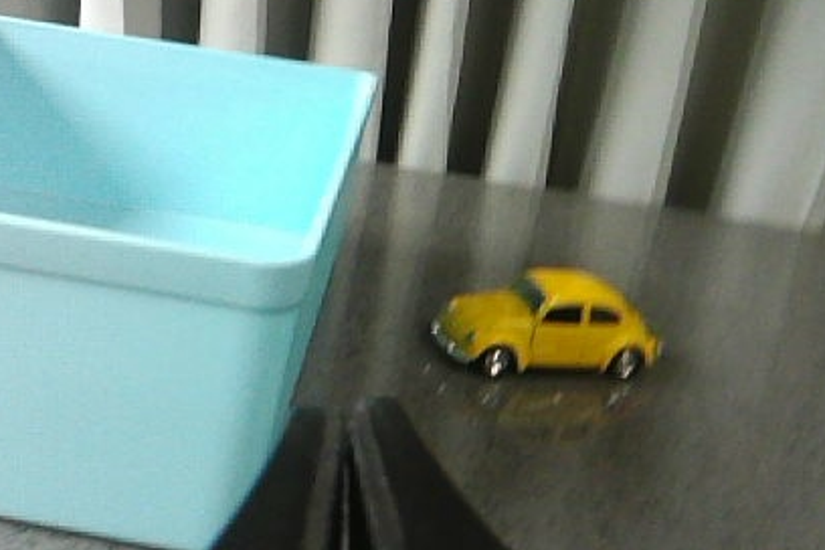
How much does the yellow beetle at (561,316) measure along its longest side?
about 10.1 cm

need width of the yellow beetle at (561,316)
about 5.0 cm

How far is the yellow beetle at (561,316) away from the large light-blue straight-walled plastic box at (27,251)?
about 26.6 cm

